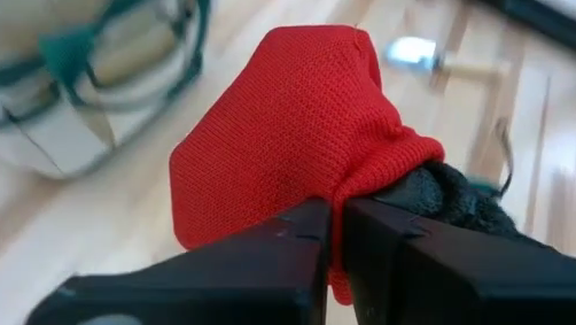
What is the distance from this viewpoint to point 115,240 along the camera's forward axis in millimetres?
296

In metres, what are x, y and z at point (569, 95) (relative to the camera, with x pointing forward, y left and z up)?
(0.490, -0.385, 0.091)

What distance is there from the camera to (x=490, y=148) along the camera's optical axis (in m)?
0.42

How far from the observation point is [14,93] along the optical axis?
0.675 ft

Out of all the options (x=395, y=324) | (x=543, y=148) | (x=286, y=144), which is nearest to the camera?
(x=395, y=324)

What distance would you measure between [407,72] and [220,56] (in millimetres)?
224

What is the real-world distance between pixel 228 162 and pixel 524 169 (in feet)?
1.34

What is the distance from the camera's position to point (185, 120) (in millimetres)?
356

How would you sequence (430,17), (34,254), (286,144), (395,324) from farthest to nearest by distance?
(430,17) > (34,254) > (286,144) > (395,324)

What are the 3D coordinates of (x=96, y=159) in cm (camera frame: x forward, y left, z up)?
(30.4, 15.4, 0.3)

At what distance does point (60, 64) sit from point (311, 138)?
0.15 meters

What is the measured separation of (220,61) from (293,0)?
14.2cm

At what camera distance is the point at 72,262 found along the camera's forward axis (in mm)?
284

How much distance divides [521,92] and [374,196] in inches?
18.67

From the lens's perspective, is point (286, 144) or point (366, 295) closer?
point (366, 295)

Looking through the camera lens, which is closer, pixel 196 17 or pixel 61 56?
pixel 61 56

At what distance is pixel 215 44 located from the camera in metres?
0.41

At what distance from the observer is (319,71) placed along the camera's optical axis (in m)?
0.12

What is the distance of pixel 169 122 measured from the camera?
353mm

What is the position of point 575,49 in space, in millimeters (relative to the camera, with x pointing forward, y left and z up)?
(530, -428, 167)

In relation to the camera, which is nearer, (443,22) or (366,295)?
(366,295)

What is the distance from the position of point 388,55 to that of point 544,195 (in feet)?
0.78

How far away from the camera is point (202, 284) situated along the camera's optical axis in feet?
0.13
